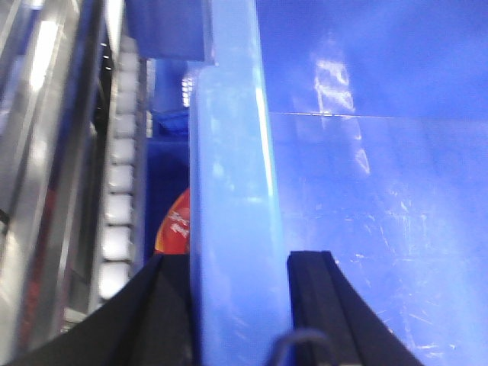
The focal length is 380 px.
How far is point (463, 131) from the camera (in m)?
0.341
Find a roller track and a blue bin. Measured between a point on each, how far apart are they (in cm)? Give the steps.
Roller track: pixel (118, 214), depth: about 39.0 cm
Blue bin: pixel (366, 229), depth: about 29.4 cm
Gap in the image plane: about 22.2 cm
Depth gap = 39.0 - 29.4 = 9.6 cm
Total distance = sqrt(gap in the image plane^2 + depth gap^2) = sqrt(22.2^2 + 9.6^2) = 24.2 cm
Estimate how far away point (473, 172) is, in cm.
32.7
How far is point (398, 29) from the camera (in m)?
0.253
